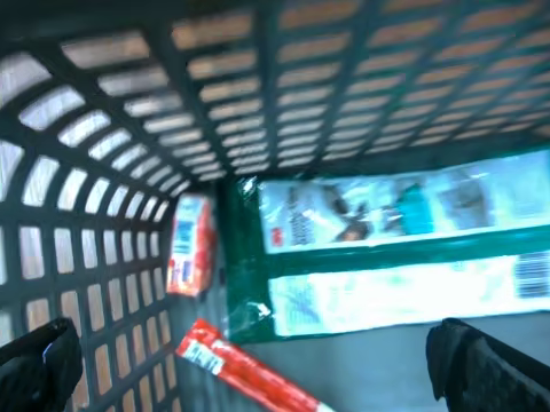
Q: To push the barcode off the nearer of the photo's left and right edges, which side of it do I poke, left or right? Answer in JSON.
A: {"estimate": "left"}
Q: Approaching the green-and-white package to sweep it over to the barcode: come at it from the left or right, in camera terms? Answer in JSON.
A: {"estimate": "left"}
Q: In the camera image, if the gripper moves a little to the left, is it moving away from or toward the green-and-white package? Answer in JSON.
A: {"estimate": "away from"}
Q: Someone sees this photo directly on a screen. Which half, left or right, should they look at to find the small red packet at (189, 243)? Answer in JSON.
A: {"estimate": "left"}
